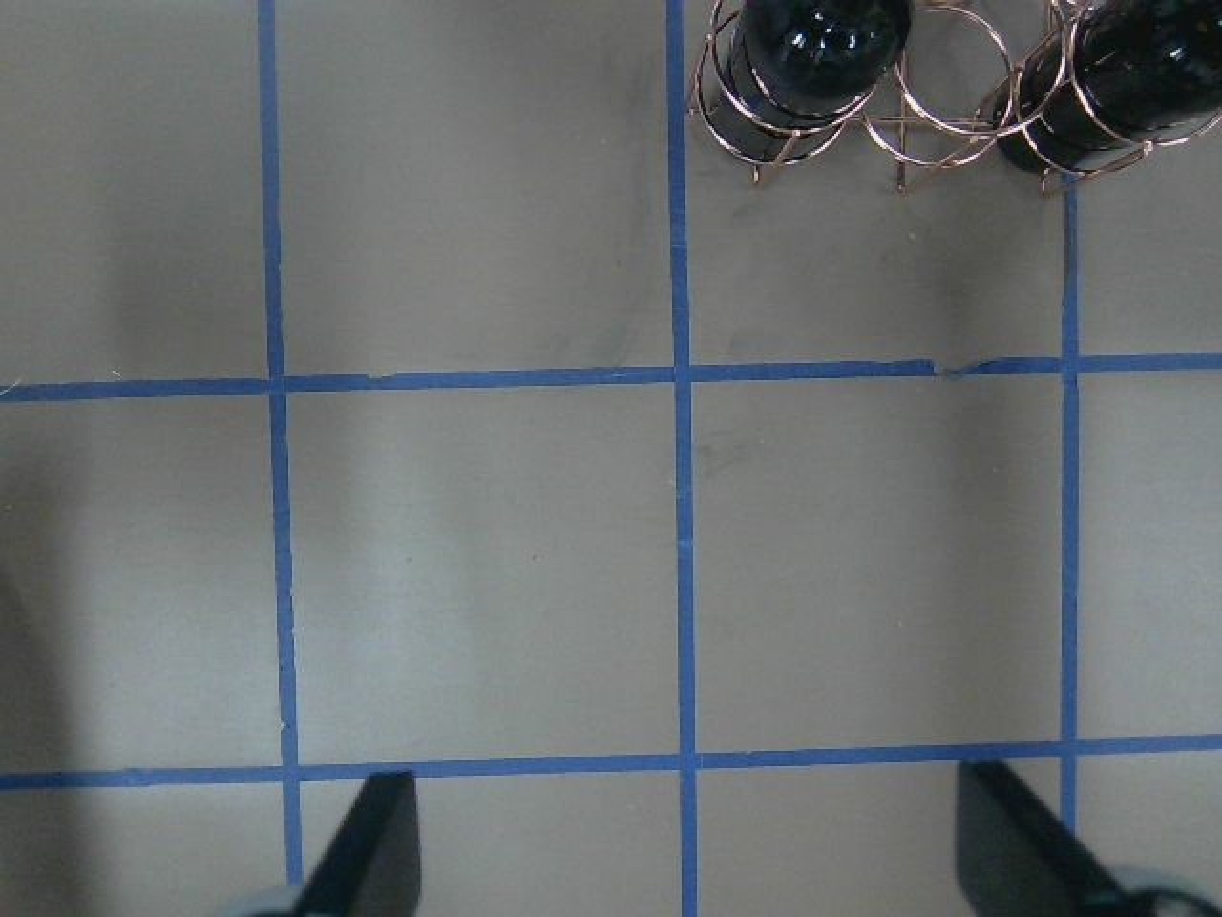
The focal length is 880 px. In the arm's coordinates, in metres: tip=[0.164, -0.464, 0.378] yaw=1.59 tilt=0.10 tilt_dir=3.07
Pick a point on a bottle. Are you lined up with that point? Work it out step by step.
Bottle: at (1148, 56)
Where the gripper would land: (632, 558)
Gap right in the picture ≈ 0.222 m
Gap up in the picture ≈ 0.230 m
Picture right, in the arm's axes = (cos(yaw), sin(yaw)) = (cos(1.59), sin(1.59)) = (-0.019, 1.000)
Picture up, in the arm's axes = (-sin(yaw), cos(yaw)) = (-1.000, -0.019)
Move = gap right × picture right + gap up × picture up = 0.222 × (-0.019, 1.000) + 0.230 × (-1.000, -0.019) = (-0.234, 0.218) m
Target = tip + move = (0.164, -0.464) + (-0.234, 0.218) = (-0.070, -0.246) m
Length of the move = √((-0.234)² + 0.218²) = 0.320 m
Lined up (within 0.02 m)? 0.320 ≥ 0.02, so no
